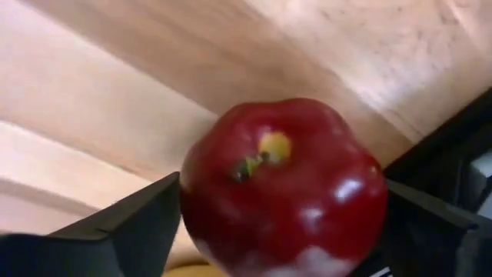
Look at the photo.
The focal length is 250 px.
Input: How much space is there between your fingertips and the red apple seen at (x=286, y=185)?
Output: about 3.8 cm
